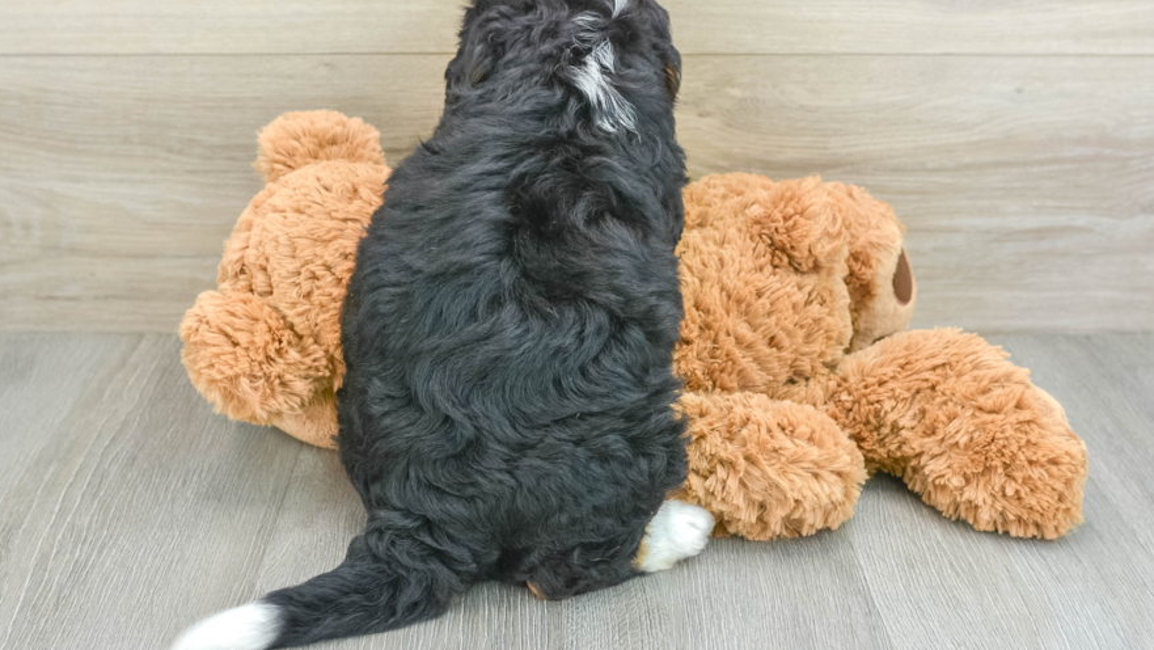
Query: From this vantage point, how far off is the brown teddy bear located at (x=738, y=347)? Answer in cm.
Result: 65.6
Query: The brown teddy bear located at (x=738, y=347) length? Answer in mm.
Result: 430
